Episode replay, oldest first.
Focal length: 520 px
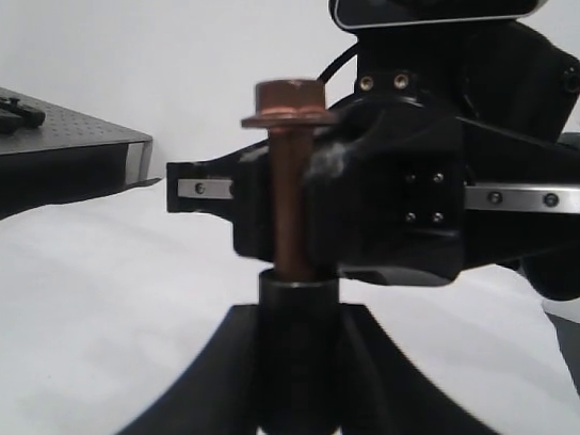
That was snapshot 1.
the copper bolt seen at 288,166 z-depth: 0.102 m
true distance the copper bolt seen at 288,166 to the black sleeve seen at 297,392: 0.044 m
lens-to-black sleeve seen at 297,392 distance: 0.104 m
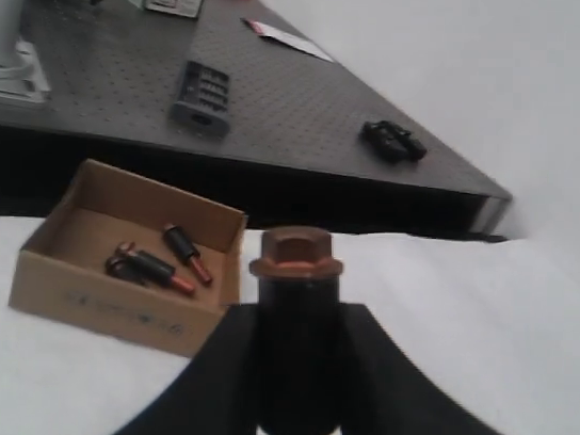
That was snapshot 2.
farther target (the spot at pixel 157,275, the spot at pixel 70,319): The spot at pixel 157,275
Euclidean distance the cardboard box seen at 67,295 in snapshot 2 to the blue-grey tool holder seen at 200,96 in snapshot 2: 0.323 m
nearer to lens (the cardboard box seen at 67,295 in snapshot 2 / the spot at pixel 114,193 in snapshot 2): The cardboard box seen at 67,295 in snapshot 2
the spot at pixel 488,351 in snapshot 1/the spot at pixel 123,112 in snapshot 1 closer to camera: The spot at pixel 488,351 in snapshot 1
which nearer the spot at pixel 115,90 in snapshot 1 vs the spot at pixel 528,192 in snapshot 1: The spot at pixel 528,192 in snapshot 1
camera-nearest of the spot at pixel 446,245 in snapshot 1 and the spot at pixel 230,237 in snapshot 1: The spot at pixel 446,245 in snapshot 1
